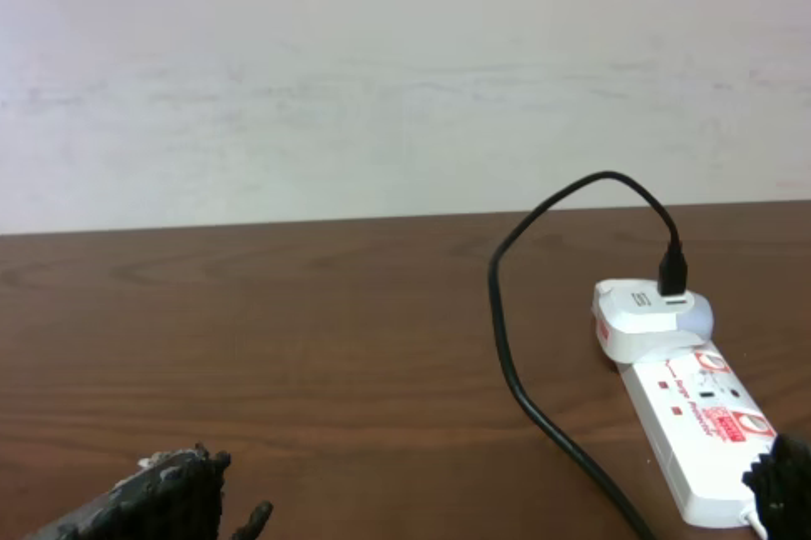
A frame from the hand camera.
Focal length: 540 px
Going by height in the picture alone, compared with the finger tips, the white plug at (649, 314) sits higher.
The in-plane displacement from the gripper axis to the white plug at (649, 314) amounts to 10.7 cm right and 8.0 cm down.
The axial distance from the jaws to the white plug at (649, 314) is 23.5 cm.
